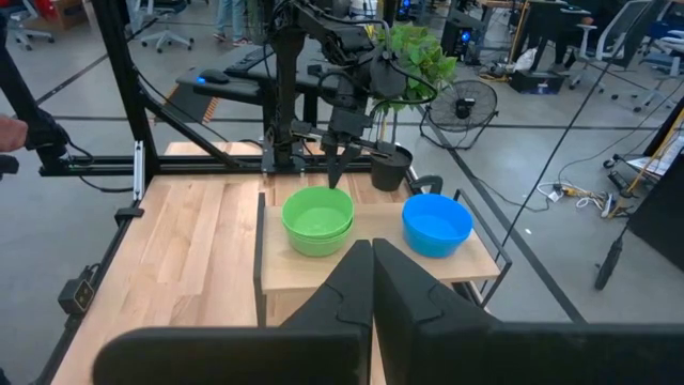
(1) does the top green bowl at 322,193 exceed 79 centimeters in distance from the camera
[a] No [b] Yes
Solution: [a]
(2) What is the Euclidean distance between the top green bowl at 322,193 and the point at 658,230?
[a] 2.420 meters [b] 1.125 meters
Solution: [a]
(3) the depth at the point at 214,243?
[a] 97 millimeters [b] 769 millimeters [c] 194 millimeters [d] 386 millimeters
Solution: [b]
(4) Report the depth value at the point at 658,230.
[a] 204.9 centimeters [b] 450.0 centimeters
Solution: [a]
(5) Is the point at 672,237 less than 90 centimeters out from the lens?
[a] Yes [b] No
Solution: [b]
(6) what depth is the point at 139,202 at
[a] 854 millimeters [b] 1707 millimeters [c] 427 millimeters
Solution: [a]
